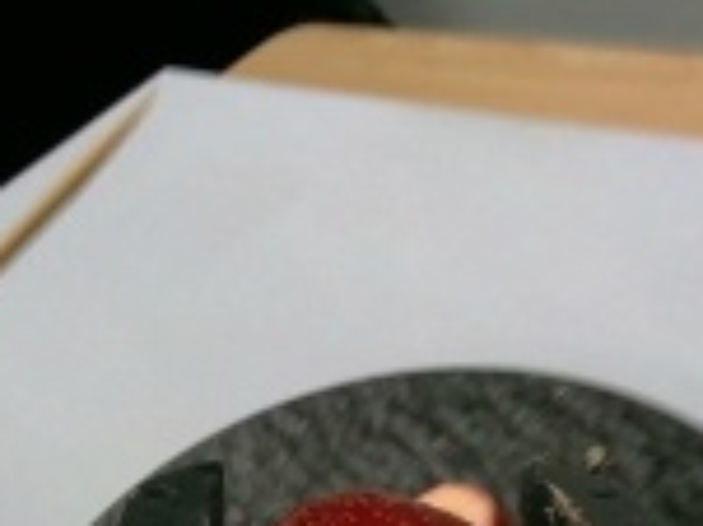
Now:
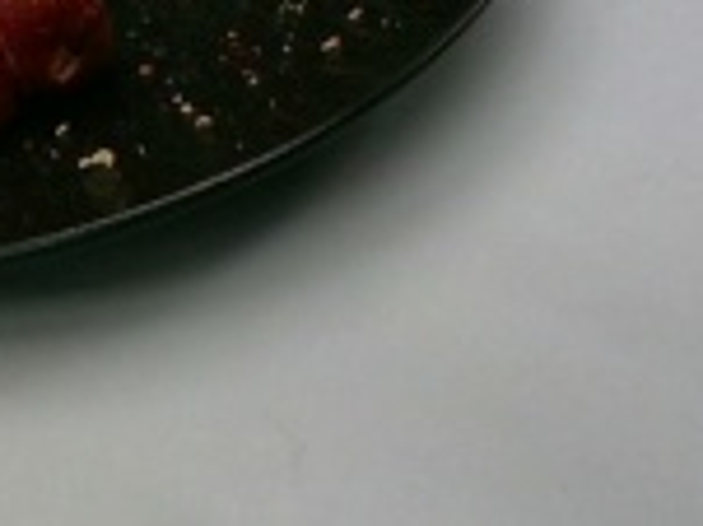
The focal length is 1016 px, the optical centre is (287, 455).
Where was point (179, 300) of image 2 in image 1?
out of view
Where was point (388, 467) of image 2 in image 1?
out of view
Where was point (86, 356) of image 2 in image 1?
out of view
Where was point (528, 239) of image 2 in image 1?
out of view
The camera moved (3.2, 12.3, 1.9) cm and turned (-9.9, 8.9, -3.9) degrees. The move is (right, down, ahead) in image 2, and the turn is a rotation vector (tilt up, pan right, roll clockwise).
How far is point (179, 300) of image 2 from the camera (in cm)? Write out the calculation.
Match in image 1: out of view, so can't triangulate
Depth ≈ 17.7 cm
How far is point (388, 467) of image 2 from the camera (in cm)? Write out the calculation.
Match in image 1: out of view, so can't triangulate
Depth ≈ 14.9 cm
